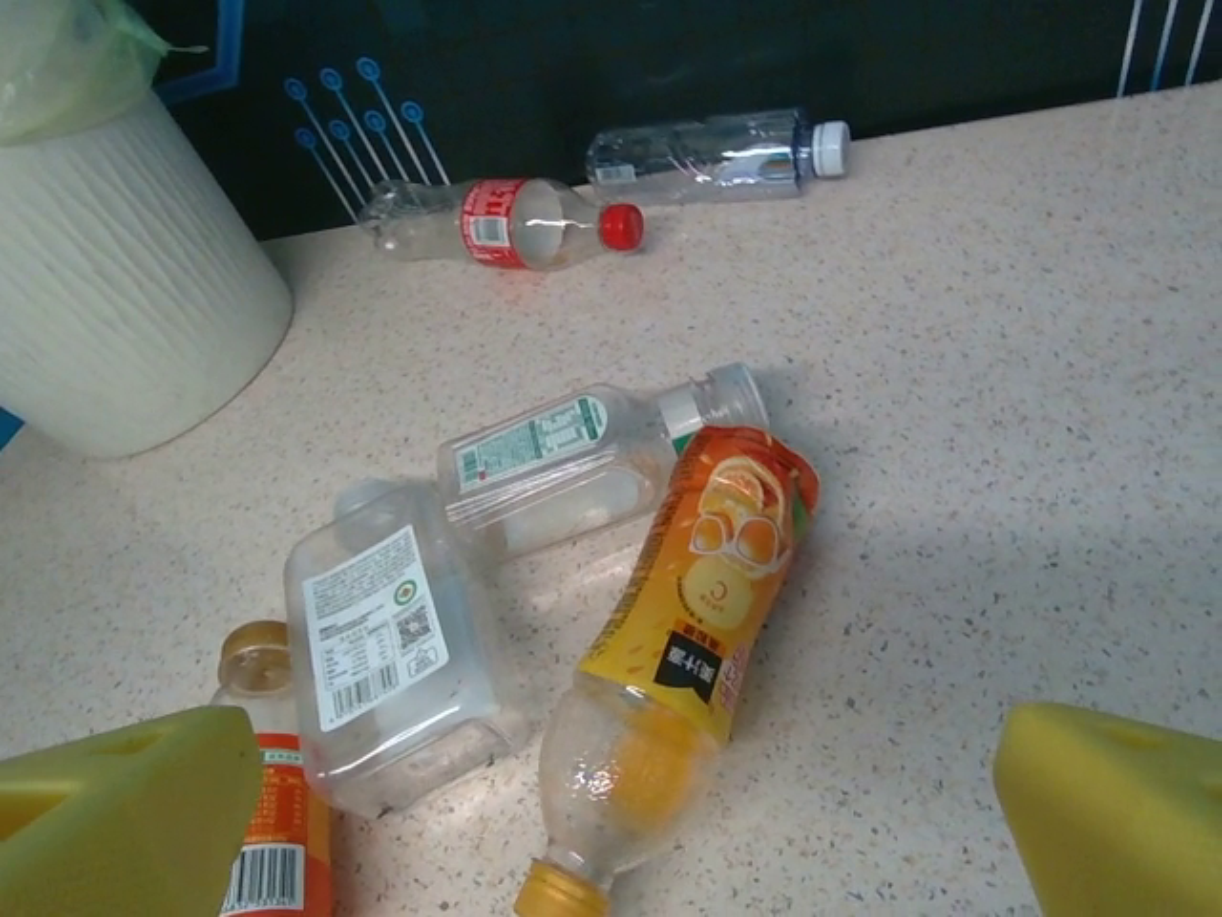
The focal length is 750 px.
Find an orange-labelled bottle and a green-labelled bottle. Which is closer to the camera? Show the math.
Orange-labelled bottle: at (277, 851), depth: about 27.5 cm
Green-labelled bottle: at (573, 449), depth: about 34.8 cm
Depths: 27.5 < 34.8
Closer to the camera: orange-labelled bottle
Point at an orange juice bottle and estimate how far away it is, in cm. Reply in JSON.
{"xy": [697, 593], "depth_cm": 28.2}
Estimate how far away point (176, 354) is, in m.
0.530
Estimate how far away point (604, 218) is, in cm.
48.9
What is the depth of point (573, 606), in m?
0.364
